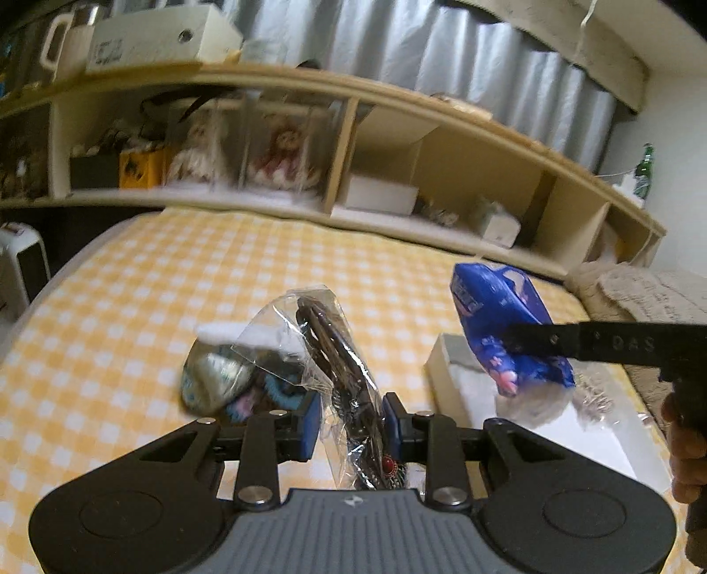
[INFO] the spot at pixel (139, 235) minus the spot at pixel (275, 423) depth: 36 cm
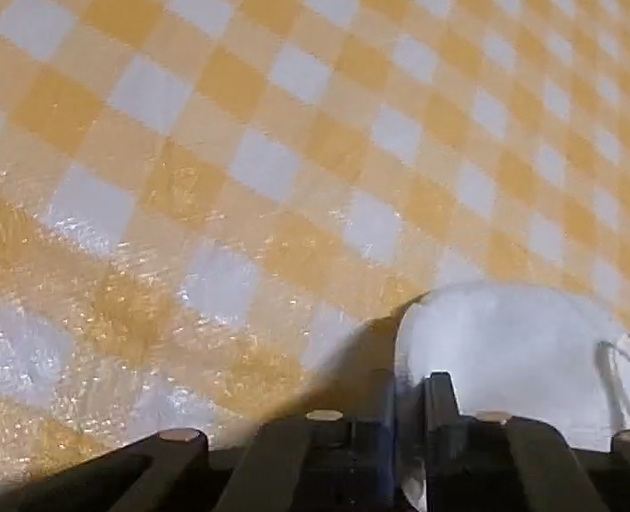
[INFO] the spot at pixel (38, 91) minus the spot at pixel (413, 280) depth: -5 cm
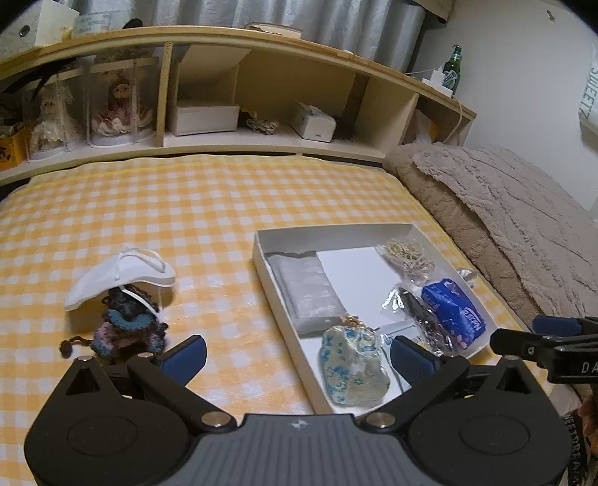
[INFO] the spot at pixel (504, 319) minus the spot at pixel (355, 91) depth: -39 cm
